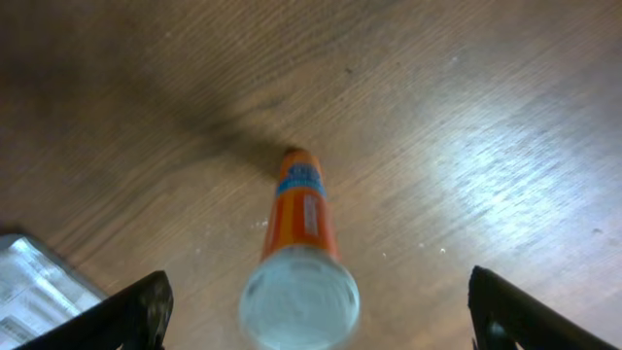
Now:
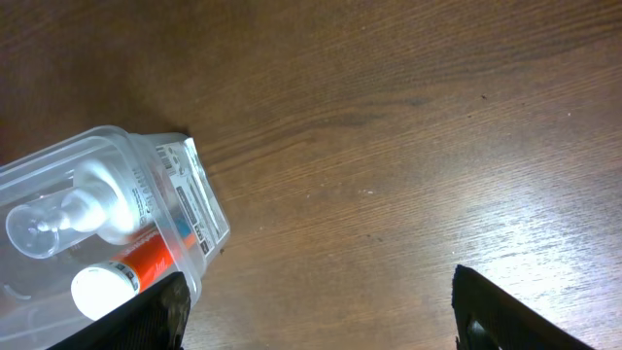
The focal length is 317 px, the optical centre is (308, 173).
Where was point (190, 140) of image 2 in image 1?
[22, 241]
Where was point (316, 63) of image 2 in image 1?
[132, 98]
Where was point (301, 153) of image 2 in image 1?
[166, 207]
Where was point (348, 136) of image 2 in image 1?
[211, 170]
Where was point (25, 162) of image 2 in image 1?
out of view
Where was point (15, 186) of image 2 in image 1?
out of view
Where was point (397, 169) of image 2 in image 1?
hidden
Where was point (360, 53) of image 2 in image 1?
[179, 68]
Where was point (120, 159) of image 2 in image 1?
out of view
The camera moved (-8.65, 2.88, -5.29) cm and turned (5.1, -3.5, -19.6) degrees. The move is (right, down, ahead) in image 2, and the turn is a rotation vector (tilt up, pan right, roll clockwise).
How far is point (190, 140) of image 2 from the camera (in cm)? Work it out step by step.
Same point in image 1: (22, 241)
Lens distortion: small
Without the rotation = (22, 241) rotated by (-5.1, 3.5, 19.6) degrees = (42, 173)
Parallax in x = 42 - 190 = -148 px
Pixels from centre = 42 - 308 = -266 px
Depth = (focal length * move right - pixels from centre * move ahead) / parallax = (317 * (-8.65) - (-266) * (-5.29)) / (-148) = (-2742.05 - 1407.14) / (-148) = -4149.19 / (-148) = 28.0 cm
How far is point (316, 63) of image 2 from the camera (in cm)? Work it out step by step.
Same point in image 1: (132, 98)
Lens distortion: small
Without the rotation = (132, 98) rotated by (-5.1, 3.5, 19.6) degrees = (188, 80)
Parallax in x = 188 - 316 = -128 px
Pixels from centre = 188 - 308 = -120 px
Depth = (focal length * move right - pixels from centre * move ahead) / parallax = (317 * (-8.65) - (-120) * (-5.29)) / (-128) = (-2742.05 - 634.8) / (-128) = -3376.85 / (-128) = 26.4 cm
